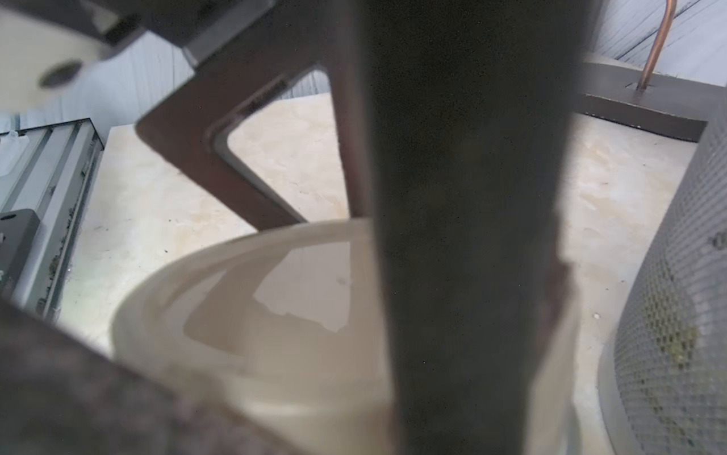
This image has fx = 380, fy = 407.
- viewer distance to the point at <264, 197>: 0.115 metres
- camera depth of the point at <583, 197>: 0.303 metres
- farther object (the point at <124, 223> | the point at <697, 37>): The point at <697, 37>
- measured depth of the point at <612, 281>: 0.231 metres
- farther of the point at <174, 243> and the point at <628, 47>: The point at <628, 47>
